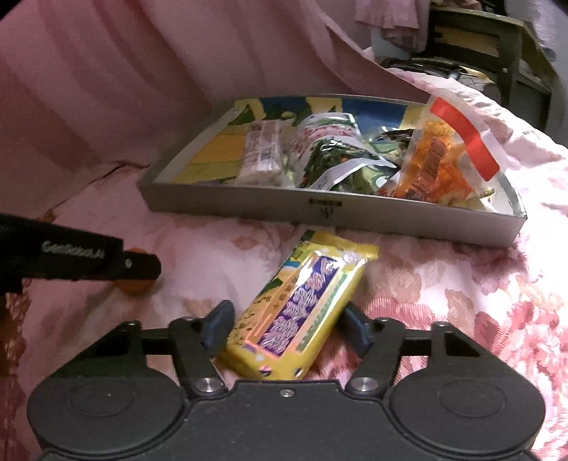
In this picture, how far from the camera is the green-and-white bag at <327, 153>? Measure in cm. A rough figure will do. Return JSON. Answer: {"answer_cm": 21}
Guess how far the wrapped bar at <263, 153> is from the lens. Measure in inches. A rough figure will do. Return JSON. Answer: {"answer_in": 9}
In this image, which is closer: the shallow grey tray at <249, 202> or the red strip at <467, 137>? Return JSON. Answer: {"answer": "red strip"}
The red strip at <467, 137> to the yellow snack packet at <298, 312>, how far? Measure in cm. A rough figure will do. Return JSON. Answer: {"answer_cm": 15}
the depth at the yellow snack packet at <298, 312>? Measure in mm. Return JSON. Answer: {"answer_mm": 123}
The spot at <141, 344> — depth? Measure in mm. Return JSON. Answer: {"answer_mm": 71}
